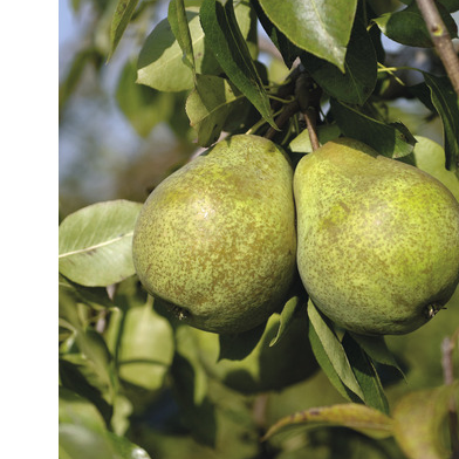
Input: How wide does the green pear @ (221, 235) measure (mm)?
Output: 70mm
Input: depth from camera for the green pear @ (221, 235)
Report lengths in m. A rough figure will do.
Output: 0.41m
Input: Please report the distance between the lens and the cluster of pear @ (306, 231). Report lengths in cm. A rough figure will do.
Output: 42cm
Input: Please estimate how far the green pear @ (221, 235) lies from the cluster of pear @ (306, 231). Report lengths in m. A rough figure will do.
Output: 0.04m
